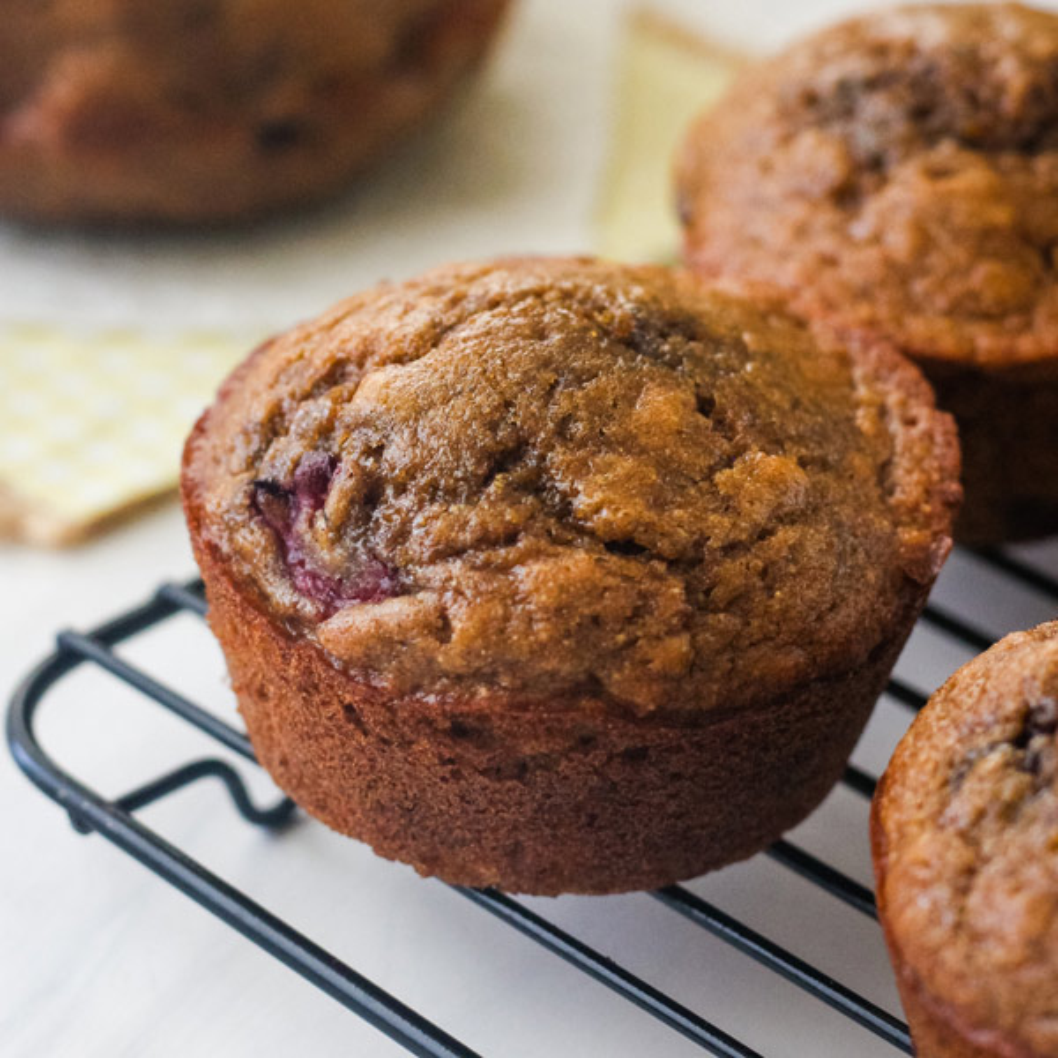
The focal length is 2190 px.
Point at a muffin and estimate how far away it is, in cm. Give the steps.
Pixel: (565, 566)
Edges: (205, 577), (946, 551)
Apparent size = √((946 - 205)² + (577 - 551)²) = 741 px
Real size ≈ 6.8 cm
Depth = focal length · real size / apparent size = 2190 · 6.8 / 741 = 20.1 cm
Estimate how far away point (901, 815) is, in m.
0.18
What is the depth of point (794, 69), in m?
0.27
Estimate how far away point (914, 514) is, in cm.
21.0
